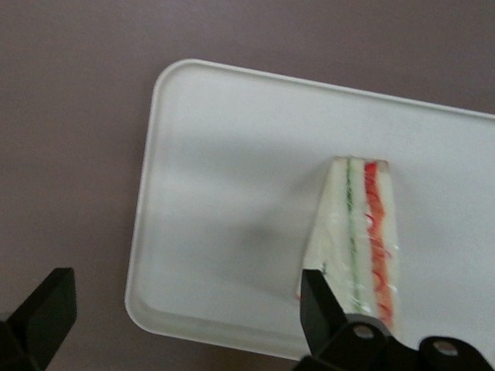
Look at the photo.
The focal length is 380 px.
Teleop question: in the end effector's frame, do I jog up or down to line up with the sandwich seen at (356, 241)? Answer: Shift down.
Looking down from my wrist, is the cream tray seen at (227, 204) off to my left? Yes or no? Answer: No.
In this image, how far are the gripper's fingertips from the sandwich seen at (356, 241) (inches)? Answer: About 8 inches straight-line.
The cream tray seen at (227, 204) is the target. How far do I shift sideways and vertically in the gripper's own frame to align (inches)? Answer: It's 1 inch right and 1 inch down.
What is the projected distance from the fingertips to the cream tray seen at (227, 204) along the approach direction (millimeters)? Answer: 190 millimeters along the approach axis.
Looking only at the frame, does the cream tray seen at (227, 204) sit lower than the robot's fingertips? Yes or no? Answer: No.
